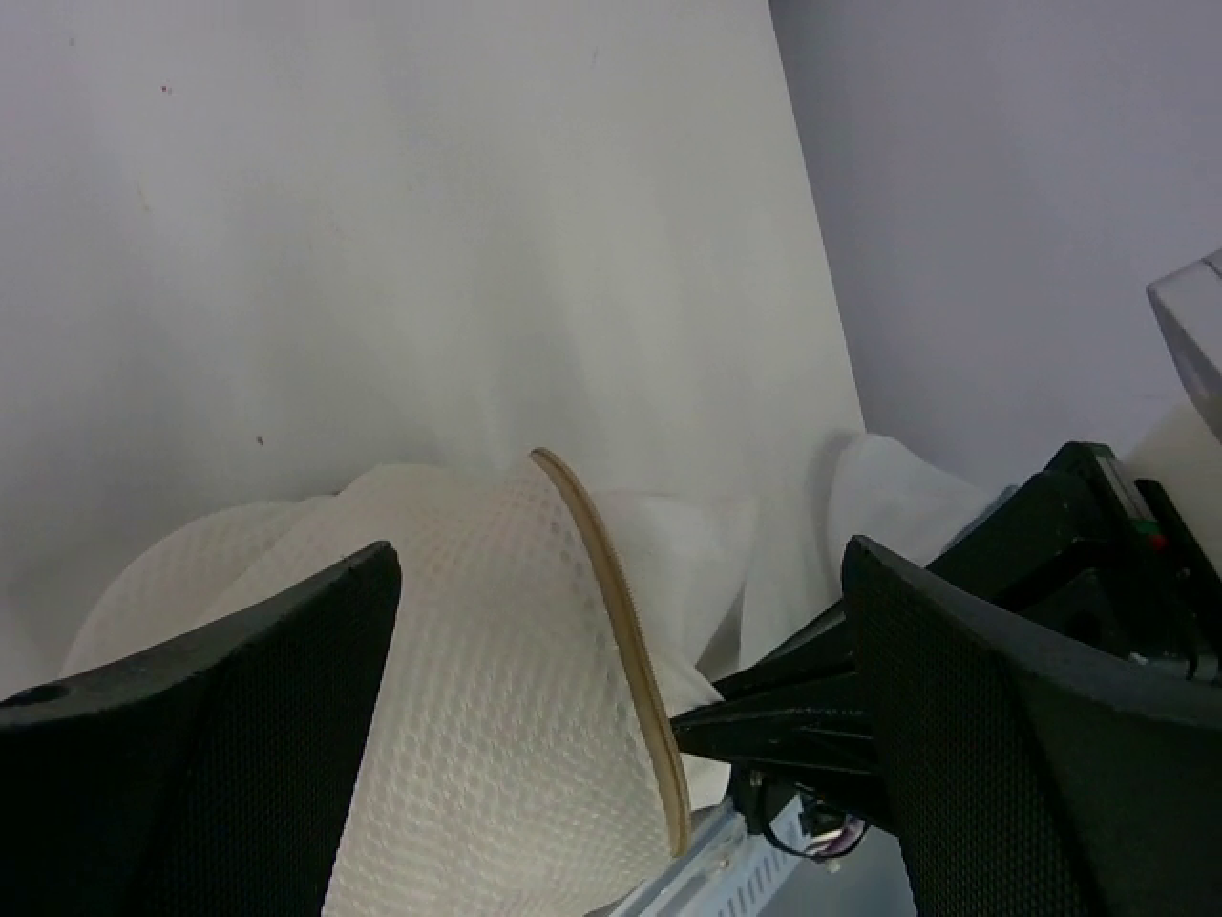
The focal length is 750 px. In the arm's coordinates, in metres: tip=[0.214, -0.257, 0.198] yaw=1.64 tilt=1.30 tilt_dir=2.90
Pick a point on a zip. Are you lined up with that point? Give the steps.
Zip: pixel (608, 572)
Going straight down, the gripper lands at: (471, 576)
Offset right in the image ~ 0.019 m
Offset up in the image ~ 0.000 m
Image right, in the arm's axes = (cos(yaw), sin(yaw)) = (cos(1.64), sin(1.64)) = (-0.069, 0.998)
Image up, in the arm's axes = (-sin(yaw), cos(yaw)) = (-0.998, -0.069)
Move = offset right * image right + offset up * image up = 0.019 * (-0.069, 0.998) + 0.000 * (-0.998, -0.069) = (-0.001, 0.019) m
Target = tip + move = (0.214, -0.257) + (-0.001, 0.019) = (0.213, -0.238) m
Distance to move = sqrt((-0.001)**2 + 0.019**2) = 0.019 m
Lined up (within 0.02 m)? 0.019 < 0.02, so yes
